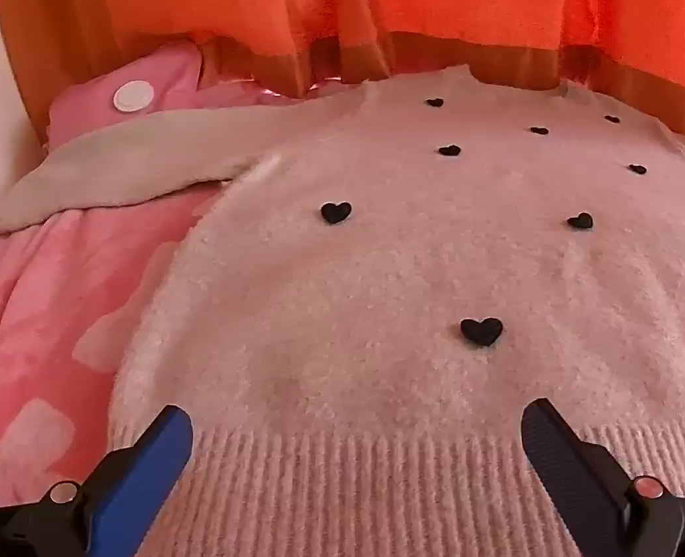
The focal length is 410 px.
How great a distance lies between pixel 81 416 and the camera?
16.4 centimetres

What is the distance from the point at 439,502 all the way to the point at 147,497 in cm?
9.6

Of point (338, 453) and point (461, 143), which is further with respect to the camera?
point (461, 143)

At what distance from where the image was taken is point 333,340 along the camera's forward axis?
0.612ft

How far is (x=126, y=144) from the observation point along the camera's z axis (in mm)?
392

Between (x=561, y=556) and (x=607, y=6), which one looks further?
(x=607, y=6)

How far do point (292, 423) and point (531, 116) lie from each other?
0.450m

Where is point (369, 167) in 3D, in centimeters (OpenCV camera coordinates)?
(2.2, -9.1, 32.4)

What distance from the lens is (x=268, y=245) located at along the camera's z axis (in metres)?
0.244

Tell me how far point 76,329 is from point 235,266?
11.4 centimetres

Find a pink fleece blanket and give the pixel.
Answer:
(0, 332)

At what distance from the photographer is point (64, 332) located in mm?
212

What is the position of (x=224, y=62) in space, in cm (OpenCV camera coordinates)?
(-15.6, -28.4, 46.5)

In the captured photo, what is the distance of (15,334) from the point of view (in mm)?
204

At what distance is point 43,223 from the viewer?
33.9 centimetres

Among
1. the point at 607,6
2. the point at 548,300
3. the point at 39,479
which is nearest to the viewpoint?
the point at 39,479

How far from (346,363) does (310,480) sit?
57mm

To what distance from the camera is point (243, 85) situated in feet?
1.552
